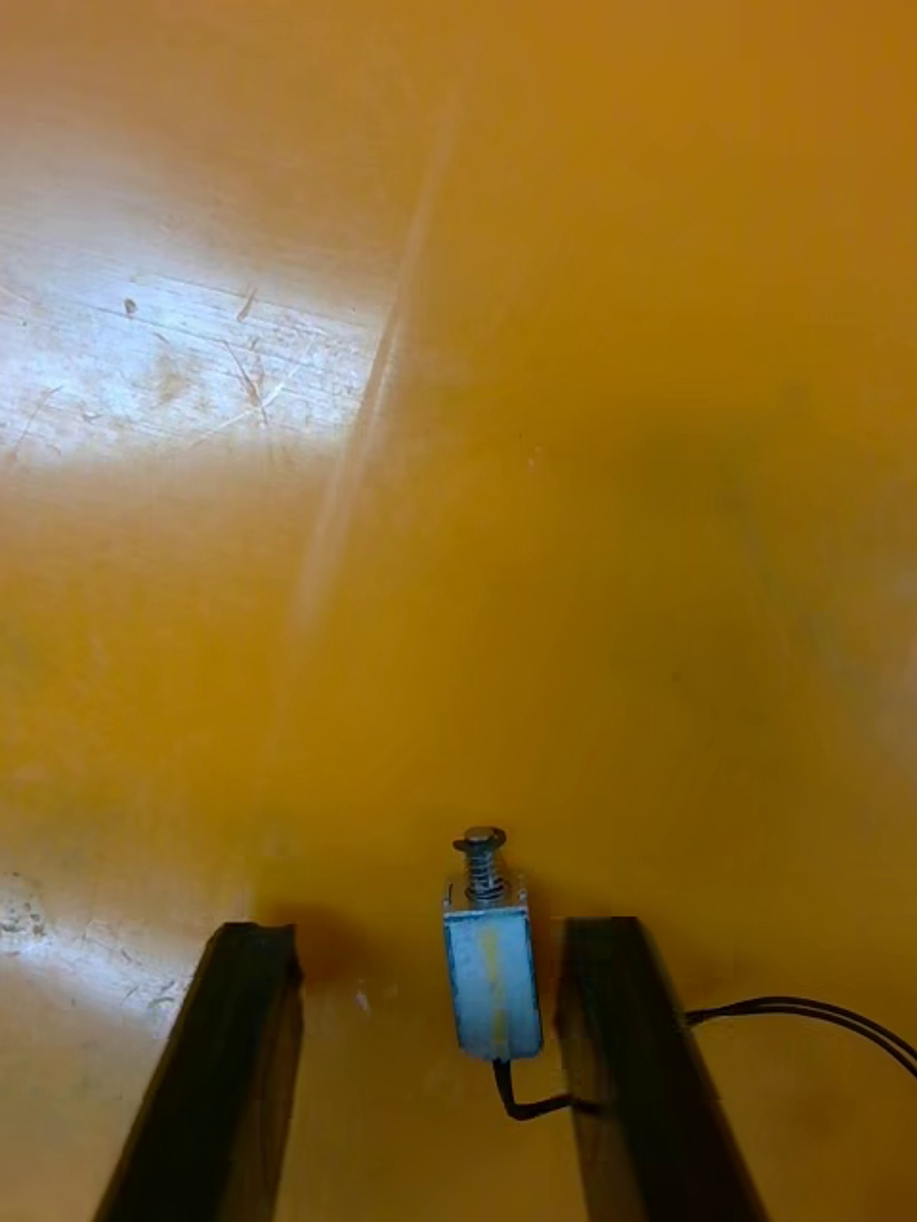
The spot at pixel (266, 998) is 2.2 centimetres above the table.
